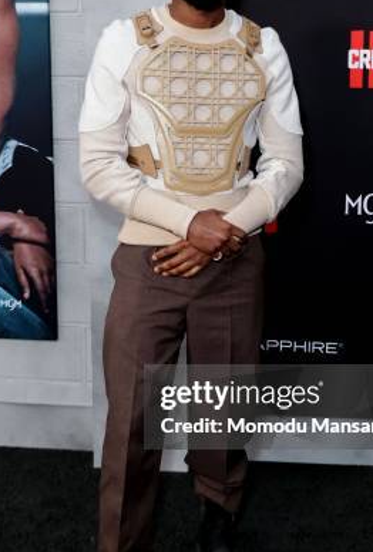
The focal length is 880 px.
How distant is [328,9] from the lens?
2.62m

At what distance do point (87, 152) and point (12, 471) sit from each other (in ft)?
4.44

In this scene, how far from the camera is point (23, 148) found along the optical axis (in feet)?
9.26

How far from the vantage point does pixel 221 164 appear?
1972 mm

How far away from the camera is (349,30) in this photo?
262 centimetres

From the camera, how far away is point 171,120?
6.36 feet

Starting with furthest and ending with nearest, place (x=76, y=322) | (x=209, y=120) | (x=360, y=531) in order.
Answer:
(x=76, y=322) → (x=360, y=531) → (x=209, y=120)

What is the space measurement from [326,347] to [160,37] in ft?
4.16

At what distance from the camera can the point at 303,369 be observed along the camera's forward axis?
2849mm

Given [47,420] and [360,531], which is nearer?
[360,531]

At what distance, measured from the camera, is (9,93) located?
278 cm

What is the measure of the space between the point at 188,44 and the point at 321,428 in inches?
57.7

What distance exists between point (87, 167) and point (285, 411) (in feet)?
4.33

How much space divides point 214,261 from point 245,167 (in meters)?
0.24

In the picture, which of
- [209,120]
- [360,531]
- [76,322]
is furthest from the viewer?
[76,322]

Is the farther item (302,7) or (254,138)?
(302,7)

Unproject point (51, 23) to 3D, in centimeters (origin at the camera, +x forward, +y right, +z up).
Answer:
(276, -42, 79)

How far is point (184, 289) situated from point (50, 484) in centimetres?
111

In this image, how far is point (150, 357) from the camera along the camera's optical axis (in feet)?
6.43

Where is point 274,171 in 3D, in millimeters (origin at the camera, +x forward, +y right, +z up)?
(2025, 202, 242)

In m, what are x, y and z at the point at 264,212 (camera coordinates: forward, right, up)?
(1.98, 0.17, 0.14)

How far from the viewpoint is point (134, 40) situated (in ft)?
6.30

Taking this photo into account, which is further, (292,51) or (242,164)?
(292,51)
